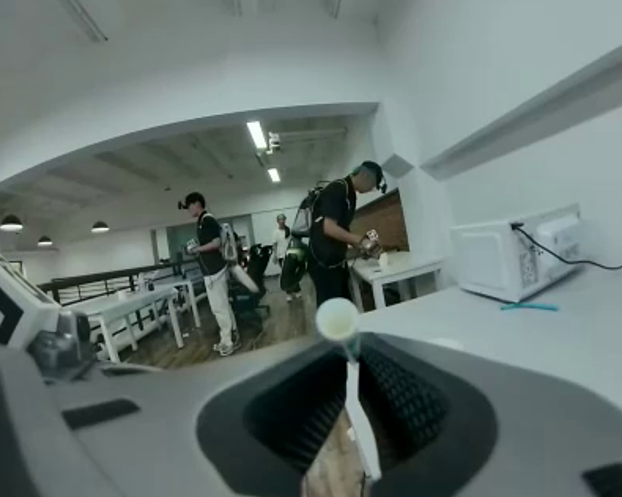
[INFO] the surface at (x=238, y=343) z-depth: 2.67 meters
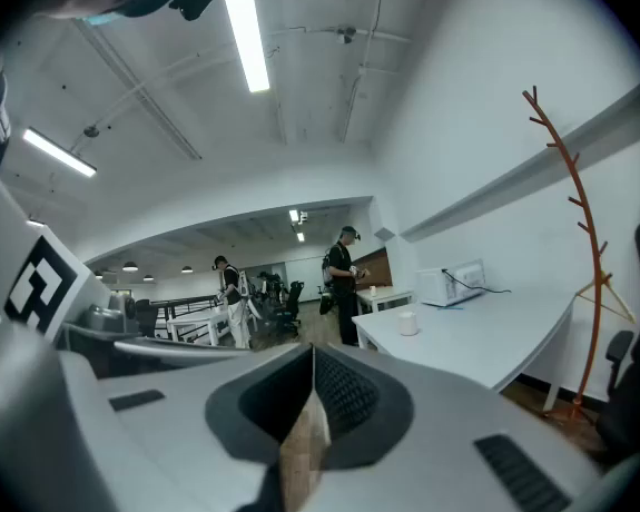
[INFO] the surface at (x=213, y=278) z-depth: 4.70 meters
